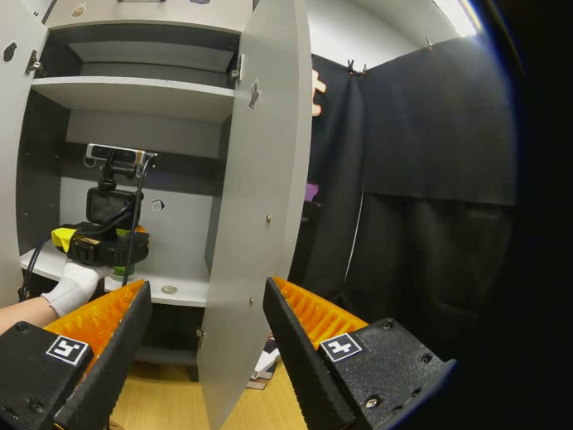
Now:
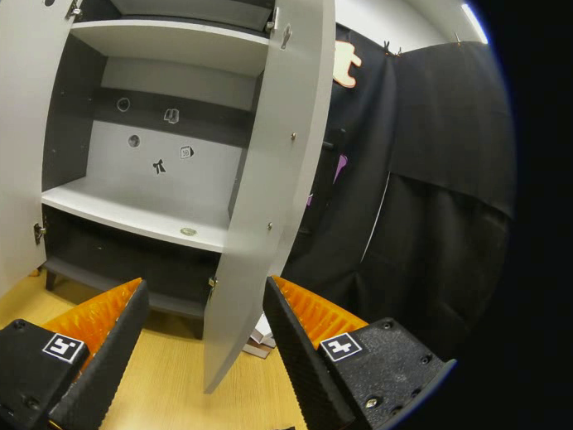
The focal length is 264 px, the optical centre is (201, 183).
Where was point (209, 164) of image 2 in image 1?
[181, 216]
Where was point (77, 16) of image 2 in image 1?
[37, 71]
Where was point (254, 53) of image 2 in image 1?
[219, 103]
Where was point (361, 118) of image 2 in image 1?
[329, 143]
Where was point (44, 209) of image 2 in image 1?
[24, 274]
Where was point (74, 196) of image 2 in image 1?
[51, 260]
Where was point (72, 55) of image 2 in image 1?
[35, 112]
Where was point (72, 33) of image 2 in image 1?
[33, 89]
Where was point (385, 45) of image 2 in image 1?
[349, 64]
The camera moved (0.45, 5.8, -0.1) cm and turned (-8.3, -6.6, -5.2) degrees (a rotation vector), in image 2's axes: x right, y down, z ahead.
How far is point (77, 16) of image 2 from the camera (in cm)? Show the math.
In image 1: (37, 71)
Lens distortion: too large to triangulate
Depth by eye ≈ 45.9 cm
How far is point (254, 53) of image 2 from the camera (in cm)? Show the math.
In image 1: (219, 103)
Lens distortion: too large to triangulate
Depth by eye ≈ 49.0 cm
